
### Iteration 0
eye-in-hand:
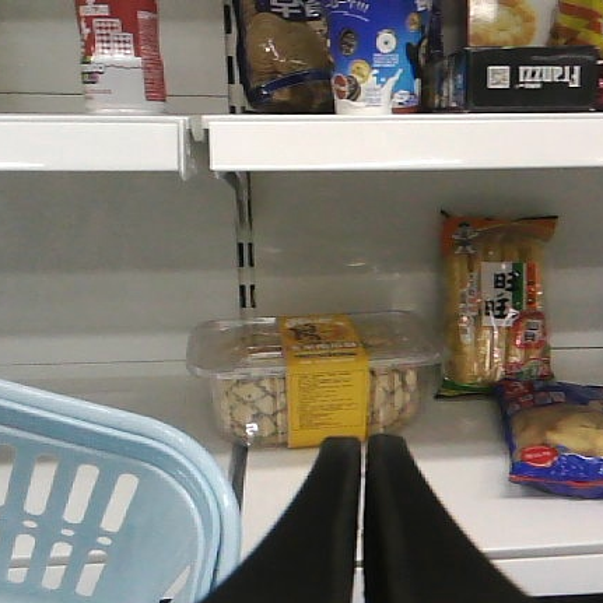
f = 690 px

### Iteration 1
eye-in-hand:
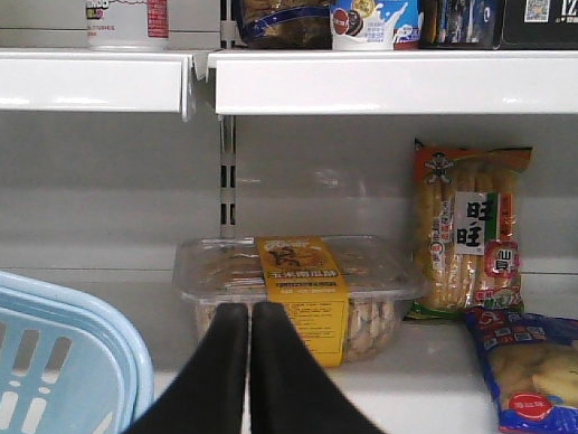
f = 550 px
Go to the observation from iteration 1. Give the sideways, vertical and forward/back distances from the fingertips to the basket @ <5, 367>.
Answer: left 135 mm, down 124 mm and forward 158 mm
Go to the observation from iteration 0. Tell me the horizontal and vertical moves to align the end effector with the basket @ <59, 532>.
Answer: left 134 mm and down 131 mm
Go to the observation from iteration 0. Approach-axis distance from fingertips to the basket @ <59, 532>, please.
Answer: 156 mm
